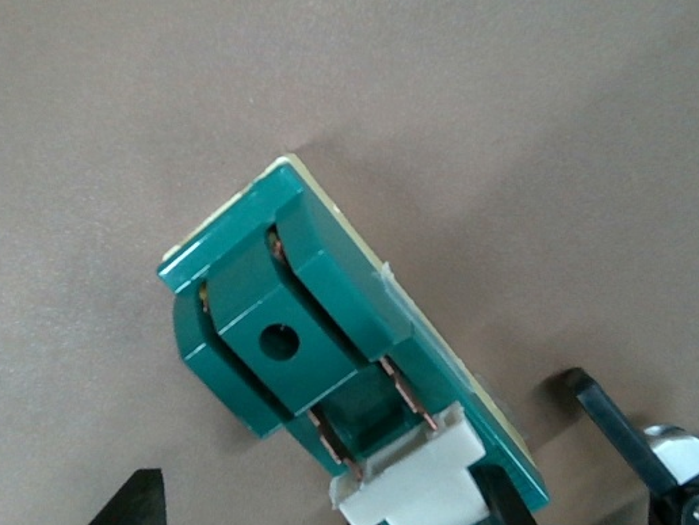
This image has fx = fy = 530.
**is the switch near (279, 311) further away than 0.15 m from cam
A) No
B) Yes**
A

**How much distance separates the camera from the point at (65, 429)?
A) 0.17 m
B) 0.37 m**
A

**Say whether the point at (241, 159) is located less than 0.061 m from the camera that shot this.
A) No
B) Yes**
A

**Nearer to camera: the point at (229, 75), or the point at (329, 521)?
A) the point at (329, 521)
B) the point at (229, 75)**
B

